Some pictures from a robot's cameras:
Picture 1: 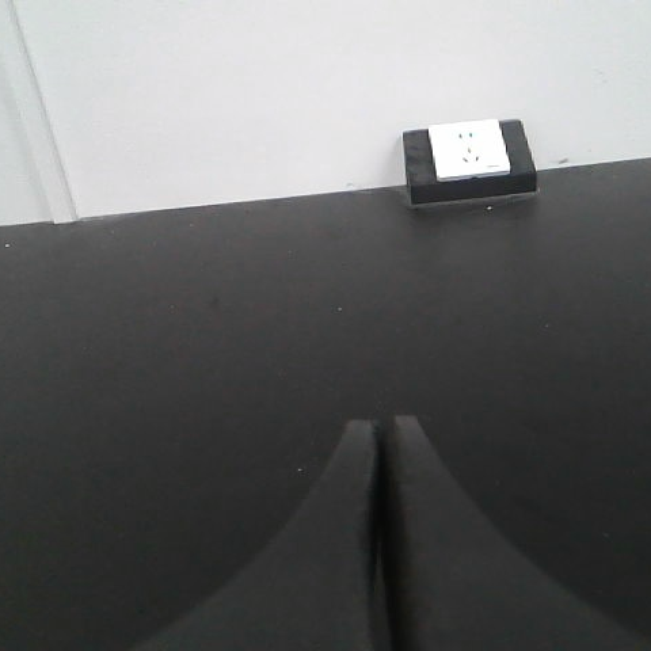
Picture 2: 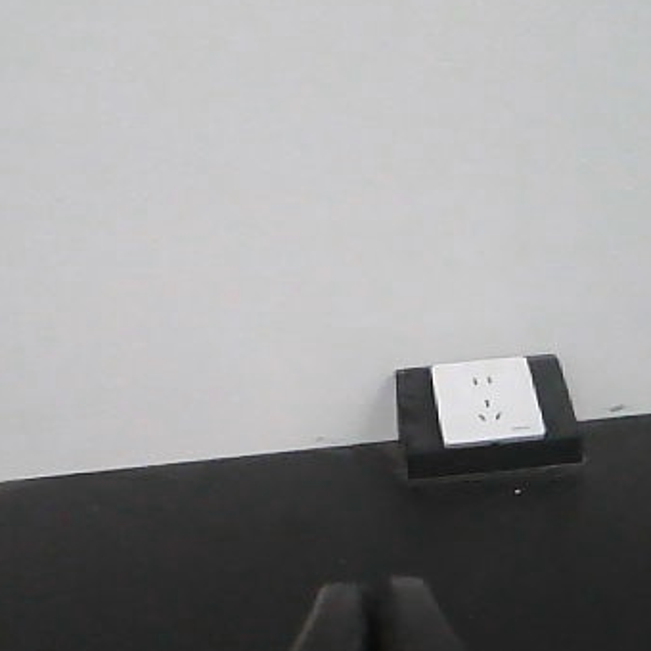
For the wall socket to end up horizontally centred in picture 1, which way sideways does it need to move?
left
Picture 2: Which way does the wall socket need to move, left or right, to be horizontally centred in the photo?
left
